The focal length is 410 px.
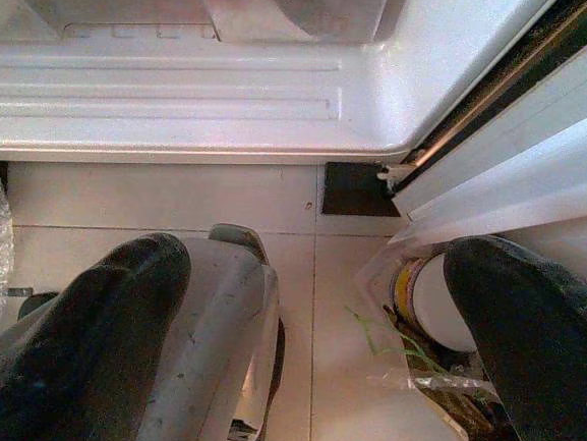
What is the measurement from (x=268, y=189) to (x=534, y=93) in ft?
1.30

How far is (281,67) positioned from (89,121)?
0.725 ft

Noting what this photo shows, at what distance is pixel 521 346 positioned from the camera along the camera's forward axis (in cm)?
7.4

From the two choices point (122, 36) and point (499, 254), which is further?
point (122, 36)

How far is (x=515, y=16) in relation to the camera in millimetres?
217

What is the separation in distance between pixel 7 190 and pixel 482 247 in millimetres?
631

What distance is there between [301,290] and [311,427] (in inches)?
7.07

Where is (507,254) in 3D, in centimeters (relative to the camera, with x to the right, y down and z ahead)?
(4.2, 0.7, 8.0)

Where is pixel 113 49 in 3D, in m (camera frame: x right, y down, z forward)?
(-0.196, -0.186, 0.452)

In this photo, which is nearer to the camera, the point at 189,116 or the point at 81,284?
the point at 81,284

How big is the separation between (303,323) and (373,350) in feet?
0.32

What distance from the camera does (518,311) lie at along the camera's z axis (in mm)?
74

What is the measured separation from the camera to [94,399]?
0.06 meters

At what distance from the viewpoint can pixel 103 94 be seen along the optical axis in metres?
0.45

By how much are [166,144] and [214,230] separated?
0.713 ft

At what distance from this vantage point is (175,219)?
559 mm

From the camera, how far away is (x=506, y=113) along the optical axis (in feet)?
0.71

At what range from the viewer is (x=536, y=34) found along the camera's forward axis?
8.29 inches

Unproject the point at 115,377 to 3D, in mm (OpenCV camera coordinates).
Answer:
(-29, 25, 67)

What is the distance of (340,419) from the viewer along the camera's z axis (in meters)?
0.54

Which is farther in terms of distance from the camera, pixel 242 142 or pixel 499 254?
pixel 242 142
